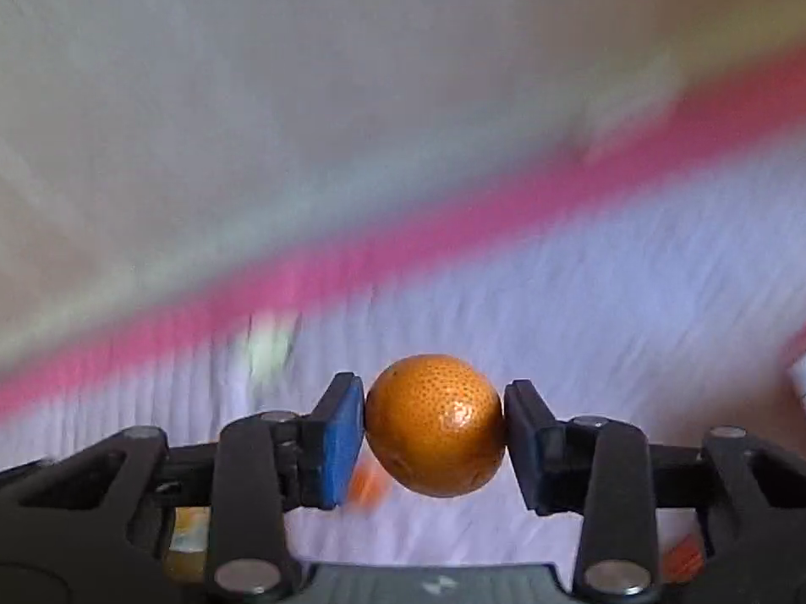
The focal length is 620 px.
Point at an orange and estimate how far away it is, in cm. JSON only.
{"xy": [435, 417], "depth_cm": 11.5}
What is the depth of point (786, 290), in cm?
26.3
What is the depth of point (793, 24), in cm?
33.6
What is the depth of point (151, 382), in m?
0.349
